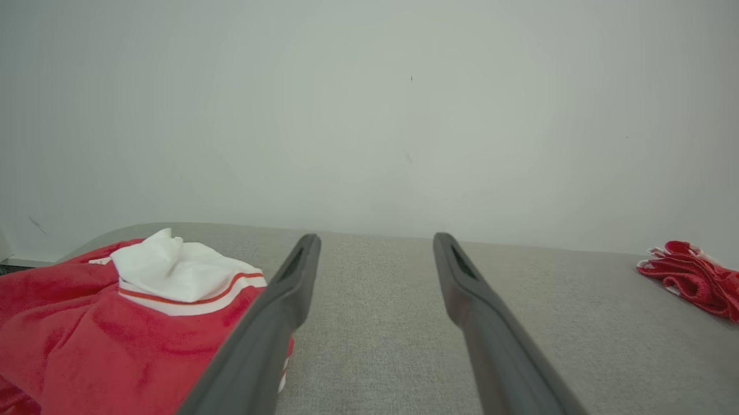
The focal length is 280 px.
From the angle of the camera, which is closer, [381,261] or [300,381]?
[300,381]

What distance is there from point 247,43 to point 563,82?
0.67m

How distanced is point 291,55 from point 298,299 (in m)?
0.60

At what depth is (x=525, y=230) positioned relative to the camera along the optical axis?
0.76 metres

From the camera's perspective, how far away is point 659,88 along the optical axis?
64.2cm

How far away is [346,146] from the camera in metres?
0.63

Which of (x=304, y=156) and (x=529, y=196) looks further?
(x=529, y=196)

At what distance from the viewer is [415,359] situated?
0.23 m

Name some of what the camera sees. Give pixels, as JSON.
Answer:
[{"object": "folded garment", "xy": [692, 277]}]

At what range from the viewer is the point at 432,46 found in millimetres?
568

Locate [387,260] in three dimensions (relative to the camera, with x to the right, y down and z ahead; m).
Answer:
(0.022, 0.054, 0.375)

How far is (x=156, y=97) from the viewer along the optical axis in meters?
0.55

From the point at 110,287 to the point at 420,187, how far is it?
1.905 feet

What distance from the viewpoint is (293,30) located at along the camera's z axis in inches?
20.90

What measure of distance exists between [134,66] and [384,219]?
0.60 m

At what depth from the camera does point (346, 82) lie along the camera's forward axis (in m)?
0.58

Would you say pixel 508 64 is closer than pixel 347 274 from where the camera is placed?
No

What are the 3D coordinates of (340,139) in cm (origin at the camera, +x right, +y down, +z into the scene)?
(-6.6, -17.6, 62.0)
